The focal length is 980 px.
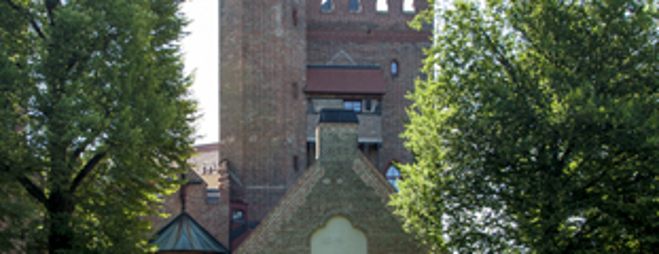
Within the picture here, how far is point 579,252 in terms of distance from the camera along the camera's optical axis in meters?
20.9

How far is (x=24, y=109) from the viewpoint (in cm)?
2229

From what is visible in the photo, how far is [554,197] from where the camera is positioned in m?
21.4

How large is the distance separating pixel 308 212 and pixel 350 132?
266cm

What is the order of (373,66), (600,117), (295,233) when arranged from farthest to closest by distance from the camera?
(373,66) > (295,233) > (600,117)

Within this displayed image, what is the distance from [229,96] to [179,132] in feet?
78.7

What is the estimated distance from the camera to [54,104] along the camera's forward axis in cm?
2182

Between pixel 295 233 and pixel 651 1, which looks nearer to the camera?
pixel 651 1

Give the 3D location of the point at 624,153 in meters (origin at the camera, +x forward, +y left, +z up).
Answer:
(21.44, -6.45, -0.58)

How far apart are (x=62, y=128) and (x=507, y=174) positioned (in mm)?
9978

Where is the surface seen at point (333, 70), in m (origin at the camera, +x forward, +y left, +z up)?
(52.05, -0.22, 2.97)

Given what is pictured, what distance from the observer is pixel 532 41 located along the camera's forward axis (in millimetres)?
23017

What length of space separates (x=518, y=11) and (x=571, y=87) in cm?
242

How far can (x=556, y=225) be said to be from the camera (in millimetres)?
21238

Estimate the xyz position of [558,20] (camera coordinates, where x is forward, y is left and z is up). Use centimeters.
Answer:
(2261, -526, 245)

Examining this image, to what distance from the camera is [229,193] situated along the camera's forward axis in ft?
148

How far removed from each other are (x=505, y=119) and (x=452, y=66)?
2109 millimetres

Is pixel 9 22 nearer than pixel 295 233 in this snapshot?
Yes

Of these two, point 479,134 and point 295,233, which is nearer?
point 479,134

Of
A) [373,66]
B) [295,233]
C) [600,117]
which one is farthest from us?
[373,66]

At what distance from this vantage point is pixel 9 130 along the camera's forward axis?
842 inches

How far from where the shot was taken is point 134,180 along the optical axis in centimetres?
2435

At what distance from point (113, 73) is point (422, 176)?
7.75 metres
